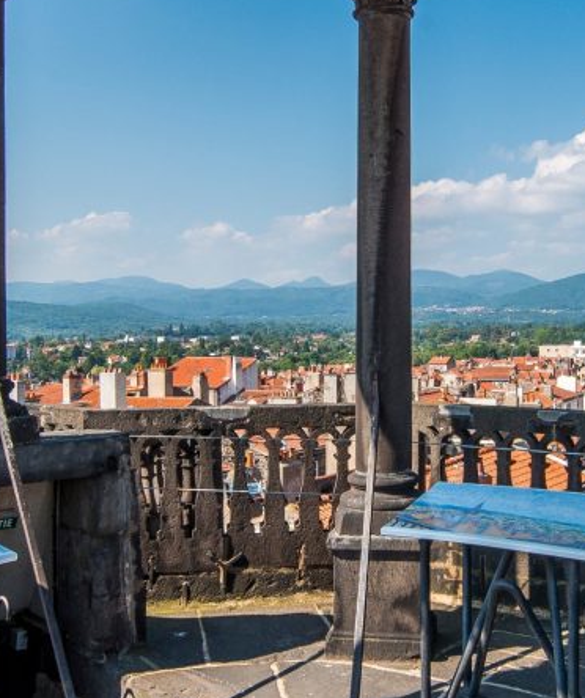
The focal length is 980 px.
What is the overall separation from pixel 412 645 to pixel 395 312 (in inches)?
62.7

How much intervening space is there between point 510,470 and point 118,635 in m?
2.34

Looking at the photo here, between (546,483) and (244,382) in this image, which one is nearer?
(546,483)

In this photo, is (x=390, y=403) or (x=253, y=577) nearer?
(x=390, y=403)

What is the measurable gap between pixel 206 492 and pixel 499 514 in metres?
2.51

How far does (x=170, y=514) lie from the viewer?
570 centimetres

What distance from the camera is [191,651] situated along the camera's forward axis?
15.6 feet

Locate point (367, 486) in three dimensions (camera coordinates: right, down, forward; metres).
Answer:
(0.35, 0.65, 4.58)

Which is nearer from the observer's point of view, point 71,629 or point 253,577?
point 71,629

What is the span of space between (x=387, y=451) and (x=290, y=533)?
1.26 meters

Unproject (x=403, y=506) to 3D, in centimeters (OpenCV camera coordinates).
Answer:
(54, 77, 474)

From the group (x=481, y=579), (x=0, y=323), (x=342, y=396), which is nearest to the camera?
(x=0, y=323)

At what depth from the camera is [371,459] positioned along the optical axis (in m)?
4.53

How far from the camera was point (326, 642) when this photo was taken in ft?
15.5

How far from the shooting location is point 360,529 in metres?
4.77

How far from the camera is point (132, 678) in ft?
14.4

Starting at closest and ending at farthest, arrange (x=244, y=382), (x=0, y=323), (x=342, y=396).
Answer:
(x=0, y=323) < (x=342, y=396) < (x=244, y=382)

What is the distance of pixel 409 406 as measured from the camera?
4862 mm

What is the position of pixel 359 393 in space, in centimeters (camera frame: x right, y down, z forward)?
(33, 22, 483)

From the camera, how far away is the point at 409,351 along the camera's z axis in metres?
4.96

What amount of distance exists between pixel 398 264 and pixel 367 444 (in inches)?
35.4

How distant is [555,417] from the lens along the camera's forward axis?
5222mm

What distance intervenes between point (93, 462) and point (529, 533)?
6.55ft
